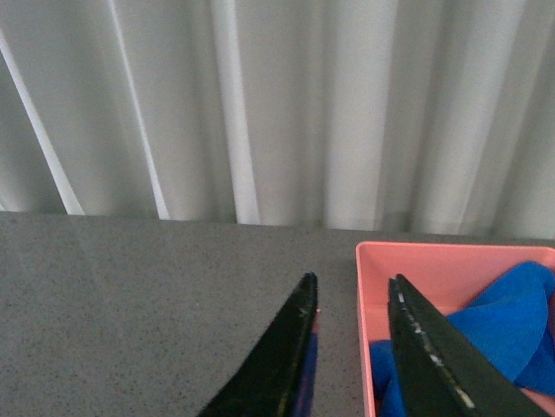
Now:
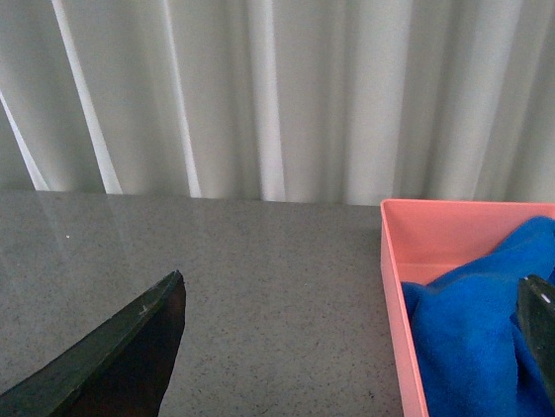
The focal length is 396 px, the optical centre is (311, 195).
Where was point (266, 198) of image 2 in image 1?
[240, 220]
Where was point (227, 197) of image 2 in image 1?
[197, 219]
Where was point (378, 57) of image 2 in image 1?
[357, 76]
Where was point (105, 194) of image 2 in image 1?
[66, 215]
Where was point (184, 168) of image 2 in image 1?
[150, 188]
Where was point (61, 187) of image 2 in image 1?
[18, 207]
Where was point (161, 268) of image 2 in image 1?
[119, 312]
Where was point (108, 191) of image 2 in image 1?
[69, 212]
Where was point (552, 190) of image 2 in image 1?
[545, 216]
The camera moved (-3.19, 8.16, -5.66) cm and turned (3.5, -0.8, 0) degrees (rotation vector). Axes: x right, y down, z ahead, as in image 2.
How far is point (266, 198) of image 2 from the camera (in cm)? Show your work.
Match in image 1: (240, 220)
Lens distortion: small
Corrected for the turn = (240, 220) rotated by (-3.5, 0.8, 0) degrees = (245, 244)
Shift in y = 244 − 198 = 46 px
Pixels from centre = 244 − 195 = 49 px
Depth = (focal length × move down − pixels from centre × move ahead) / shift = (396 × 8.16 − 49 × (-5.66)) / 46 = (3231.36 − (-277.34)) / 46 = 3508.7 / 46 = 76.3 cm
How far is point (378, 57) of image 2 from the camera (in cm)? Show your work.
Match in image 1: (357, 76)
Lens distortion: small
Corrected for the turn = (357, 76) rotated by (-3.5, 0.8, 0) degrees = (362, 102)
Shift in y = 102 − 57 = 45 px
Pixels from centre = 102 − 195 = -93 px
Depth = (focal length × move down − pixels from centre × move ahead) / shift = (396 × 8.16 − (-93) × (-5.66)) / 45 = (3231.36 − 526.38) / 45 = 2704.98 / 45 = 60.1 cm
